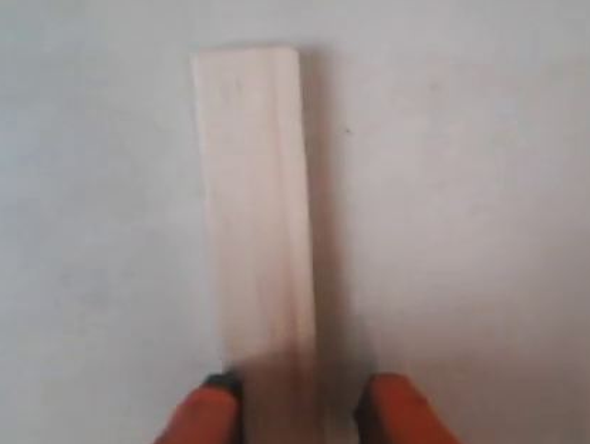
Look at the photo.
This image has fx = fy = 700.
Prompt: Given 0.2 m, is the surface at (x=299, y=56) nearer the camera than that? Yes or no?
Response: yes

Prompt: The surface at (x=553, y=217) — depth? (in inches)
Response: 5.1 in from the camera.

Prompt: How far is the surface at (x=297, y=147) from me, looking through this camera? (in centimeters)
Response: Roughly 11.3 cm.

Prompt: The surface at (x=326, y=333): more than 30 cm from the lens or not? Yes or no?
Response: no

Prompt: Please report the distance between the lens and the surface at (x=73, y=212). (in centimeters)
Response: Approximately 12.7 cm.

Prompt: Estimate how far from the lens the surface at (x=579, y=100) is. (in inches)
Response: Somewhere near 4.9 in.

